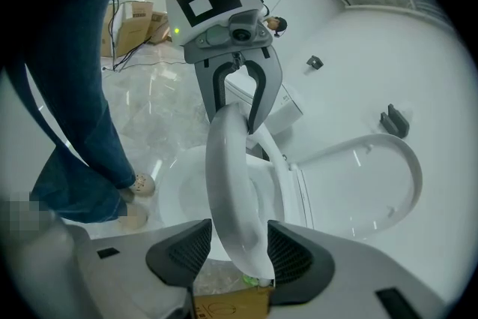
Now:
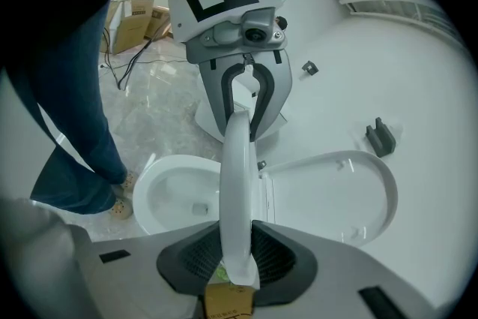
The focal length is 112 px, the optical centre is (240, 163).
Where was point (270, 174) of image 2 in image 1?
[299, 165]
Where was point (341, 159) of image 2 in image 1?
[367, 143]
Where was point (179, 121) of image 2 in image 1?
[190, 120]
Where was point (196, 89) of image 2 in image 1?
hidden
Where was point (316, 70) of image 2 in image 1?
[321, 64]
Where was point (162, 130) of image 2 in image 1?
[174, 130]
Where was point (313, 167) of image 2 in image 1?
[342, 153]
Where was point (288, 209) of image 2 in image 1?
[323, 198]
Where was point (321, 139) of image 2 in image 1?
[337, 129]
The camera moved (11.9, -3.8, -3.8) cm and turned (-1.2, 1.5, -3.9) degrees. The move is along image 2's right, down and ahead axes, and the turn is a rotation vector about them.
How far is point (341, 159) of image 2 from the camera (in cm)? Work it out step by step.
Match in image 1: (367, 143)
Lens distortion: too large to triangulate
Depth: about 35.8 cm
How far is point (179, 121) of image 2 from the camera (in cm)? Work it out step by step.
Match in image 1: (190, 120)
Lens distortion: too large to triangulate
Depth: about 87.2 cm
